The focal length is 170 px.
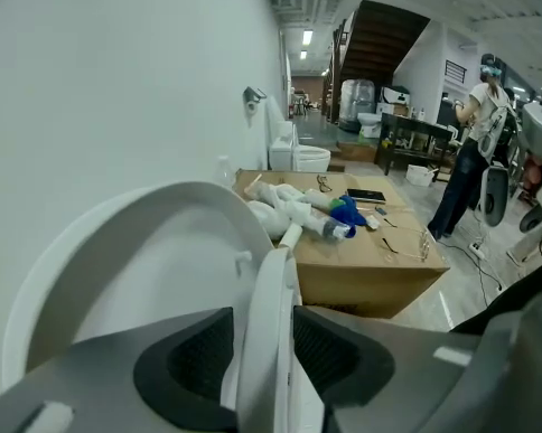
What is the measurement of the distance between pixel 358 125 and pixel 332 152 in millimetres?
1365

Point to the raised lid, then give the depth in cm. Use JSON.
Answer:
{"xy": [121, 279], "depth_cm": 7.3}

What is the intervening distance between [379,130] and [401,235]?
3.299 metres

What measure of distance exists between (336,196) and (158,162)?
2.072 ft

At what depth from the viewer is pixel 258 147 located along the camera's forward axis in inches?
49.79

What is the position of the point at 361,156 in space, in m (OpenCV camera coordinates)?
(1.534, -1.037, 2.622)

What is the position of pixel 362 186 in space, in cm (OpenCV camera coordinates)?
(42.2, -14.2, 72.7)

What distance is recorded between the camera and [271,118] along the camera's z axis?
1.463 meters

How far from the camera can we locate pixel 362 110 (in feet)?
9.667

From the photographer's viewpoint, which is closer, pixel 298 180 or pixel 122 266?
pixel 122 266

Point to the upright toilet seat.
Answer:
[270, 391]

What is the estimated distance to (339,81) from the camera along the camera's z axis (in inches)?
127.78

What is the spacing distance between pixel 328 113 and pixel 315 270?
5049mm

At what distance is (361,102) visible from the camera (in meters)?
2.881

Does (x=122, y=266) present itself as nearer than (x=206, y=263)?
Yes

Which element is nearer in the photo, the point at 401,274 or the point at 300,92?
the point at 401,274

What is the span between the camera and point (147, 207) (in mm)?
85

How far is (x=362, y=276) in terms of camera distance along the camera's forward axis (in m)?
0.411

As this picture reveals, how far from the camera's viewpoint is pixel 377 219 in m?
0.544
